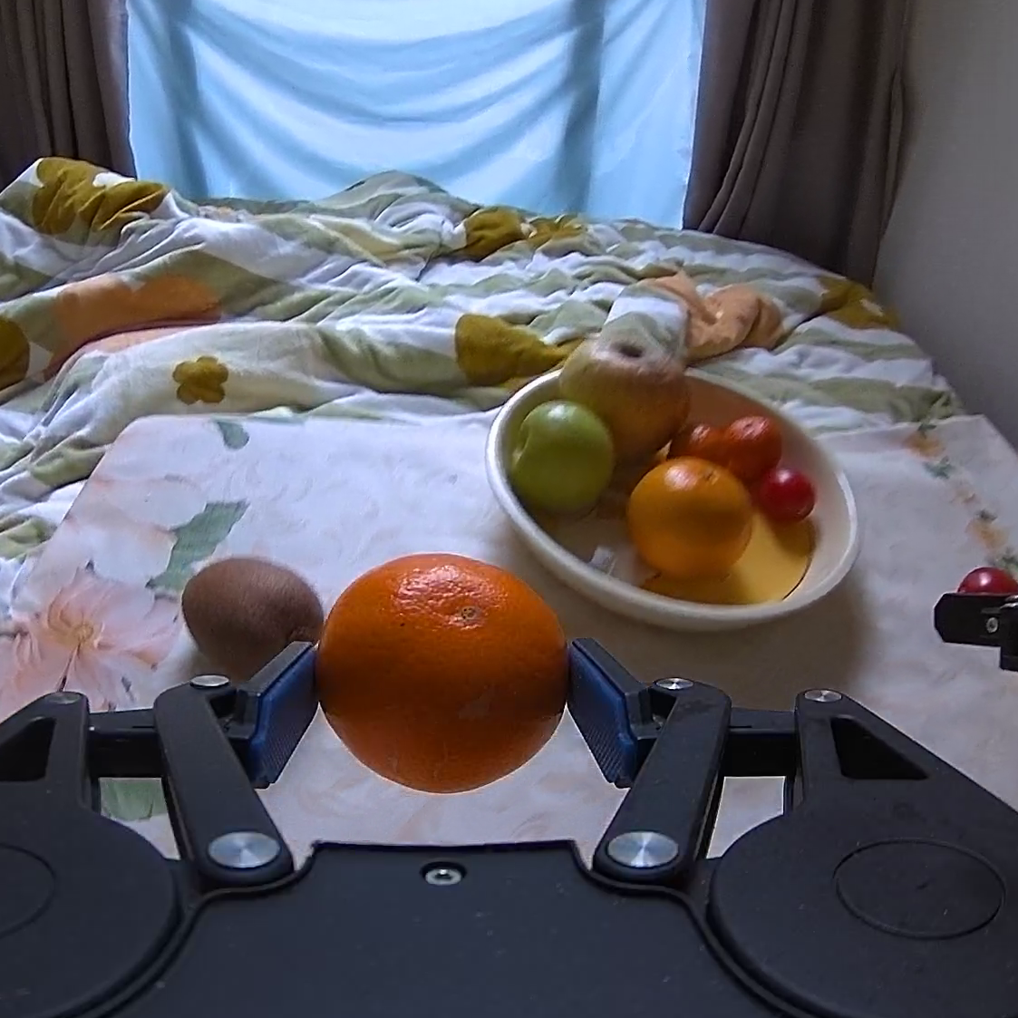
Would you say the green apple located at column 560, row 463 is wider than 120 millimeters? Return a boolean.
false

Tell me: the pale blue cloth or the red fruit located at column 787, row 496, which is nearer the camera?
the red fruit

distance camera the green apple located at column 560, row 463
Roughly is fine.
310 millimeters

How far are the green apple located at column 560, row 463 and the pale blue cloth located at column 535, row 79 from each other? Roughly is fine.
1323 millimeters

